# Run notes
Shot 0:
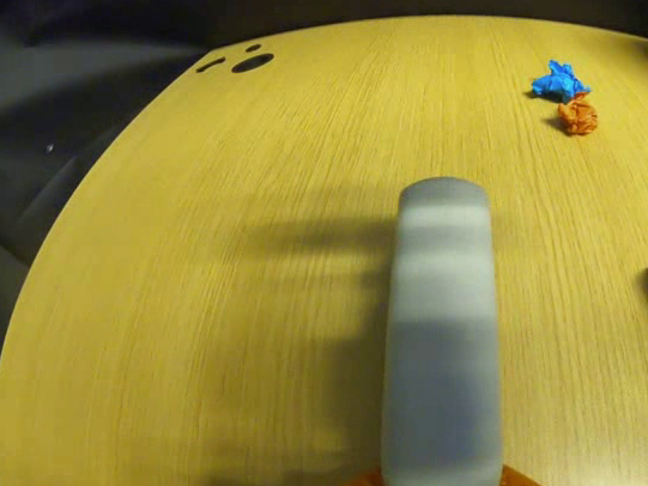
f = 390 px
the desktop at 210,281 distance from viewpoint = 22.3 cm
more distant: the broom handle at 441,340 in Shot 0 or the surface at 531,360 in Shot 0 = the surface at 531,360 in Shot 0
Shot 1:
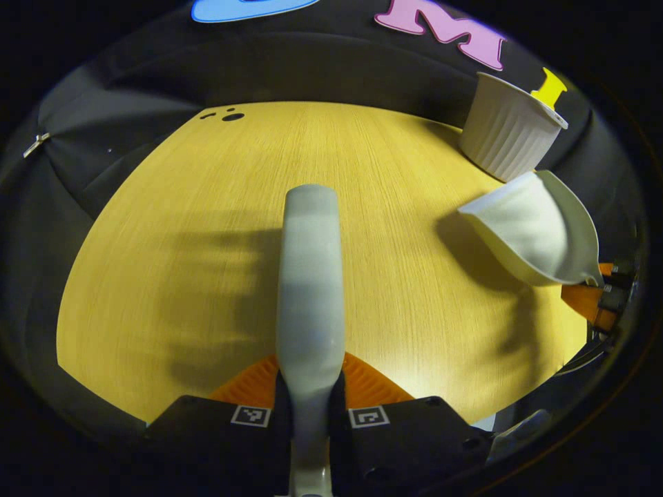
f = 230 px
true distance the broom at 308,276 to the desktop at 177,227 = 19.3 cm
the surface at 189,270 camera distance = 18.5 cm
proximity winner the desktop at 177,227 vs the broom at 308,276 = the broom
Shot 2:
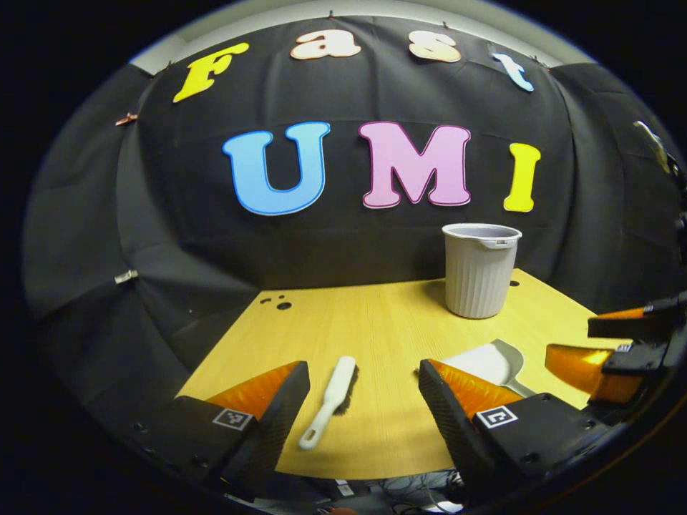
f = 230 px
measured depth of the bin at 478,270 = 50.7 cm
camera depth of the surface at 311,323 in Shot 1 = 11.2 cm
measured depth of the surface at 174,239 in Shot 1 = 20.2 cm
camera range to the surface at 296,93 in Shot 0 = 33.4 cm
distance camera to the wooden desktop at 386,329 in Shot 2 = 58.5 cm
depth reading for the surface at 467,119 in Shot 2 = 59.1 cm
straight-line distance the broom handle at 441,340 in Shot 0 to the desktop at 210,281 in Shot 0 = 15.5 cm
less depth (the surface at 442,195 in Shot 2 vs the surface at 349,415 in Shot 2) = the surface at 349,415 in Shot 2
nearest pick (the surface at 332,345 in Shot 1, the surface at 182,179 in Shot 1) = the surface at 332,345 in Shot 1
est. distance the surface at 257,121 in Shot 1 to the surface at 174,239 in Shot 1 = 33.3 cm
